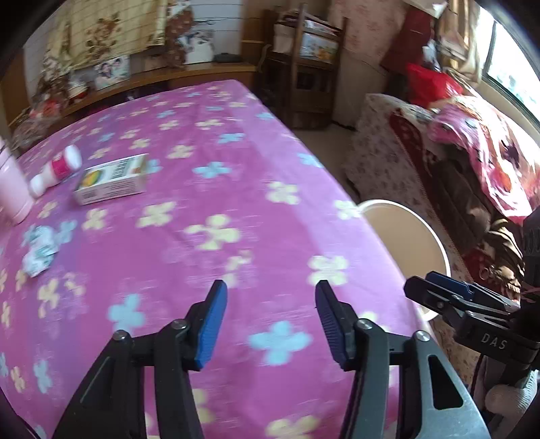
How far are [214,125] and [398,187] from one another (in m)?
0.668

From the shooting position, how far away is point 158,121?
0.336 m

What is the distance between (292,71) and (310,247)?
1.242 m

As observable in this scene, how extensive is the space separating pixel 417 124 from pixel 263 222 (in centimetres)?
67.2

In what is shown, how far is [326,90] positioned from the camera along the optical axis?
46.49 inches

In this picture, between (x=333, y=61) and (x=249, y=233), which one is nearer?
(x=249, y=233)

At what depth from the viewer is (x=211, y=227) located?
0.199 m

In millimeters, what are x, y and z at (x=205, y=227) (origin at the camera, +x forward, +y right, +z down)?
(199, -63, -5)

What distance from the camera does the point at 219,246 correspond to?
0.189 m

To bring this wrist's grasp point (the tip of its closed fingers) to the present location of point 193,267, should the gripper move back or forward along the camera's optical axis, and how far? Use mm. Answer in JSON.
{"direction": "forward", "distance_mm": 42}

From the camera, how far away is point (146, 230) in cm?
18.7

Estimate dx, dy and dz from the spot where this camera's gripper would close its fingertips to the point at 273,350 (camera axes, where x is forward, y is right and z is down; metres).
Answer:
(0.009, 0.003, 0.055)

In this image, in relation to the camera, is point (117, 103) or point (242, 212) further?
point (117, 103)

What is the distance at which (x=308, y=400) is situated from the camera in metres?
0.117

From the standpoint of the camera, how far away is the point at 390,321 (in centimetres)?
16.1

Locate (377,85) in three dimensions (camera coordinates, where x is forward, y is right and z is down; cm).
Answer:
(108.5, 78.9, -107.0)

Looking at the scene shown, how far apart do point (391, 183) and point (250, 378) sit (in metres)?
0.801

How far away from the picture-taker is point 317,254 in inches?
7.76

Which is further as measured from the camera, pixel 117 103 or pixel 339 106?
pixel 339 106

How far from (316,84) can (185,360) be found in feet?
5.307

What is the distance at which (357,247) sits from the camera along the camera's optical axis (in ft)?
0.687

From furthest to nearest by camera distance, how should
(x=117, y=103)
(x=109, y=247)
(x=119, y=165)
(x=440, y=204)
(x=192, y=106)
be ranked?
(x=117, y=103) → (x=440, y=204) → (x=192, y=106) → (x=119, y=165) → (x=109, y=247)

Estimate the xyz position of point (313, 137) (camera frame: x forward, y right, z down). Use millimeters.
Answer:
(1251, 292, -626)

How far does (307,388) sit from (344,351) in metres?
0.092

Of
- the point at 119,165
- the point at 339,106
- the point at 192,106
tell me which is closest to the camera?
the point at 119,165

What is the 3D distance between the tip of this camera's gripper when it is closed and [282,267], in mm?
55

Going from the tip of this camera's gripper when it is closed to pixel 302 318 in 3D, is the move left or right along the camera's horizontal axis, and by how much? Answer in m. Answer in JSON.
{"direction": "right", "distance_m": 0.027}
